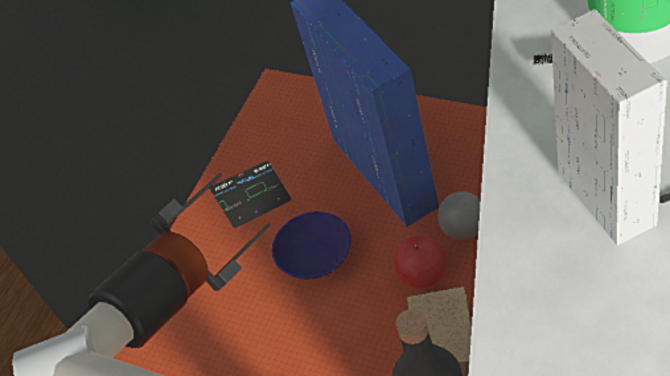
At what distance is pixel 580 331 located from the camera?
79.5 cm

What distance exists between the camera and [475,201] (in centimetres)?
139.0

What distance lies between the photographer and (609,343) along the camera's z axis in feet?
2.573

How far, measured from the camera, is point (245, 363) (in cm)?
137.8

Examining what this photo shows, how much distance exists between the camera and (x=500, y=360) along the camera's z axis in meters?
0.794

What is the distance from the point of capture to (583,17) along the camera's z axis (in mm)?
758
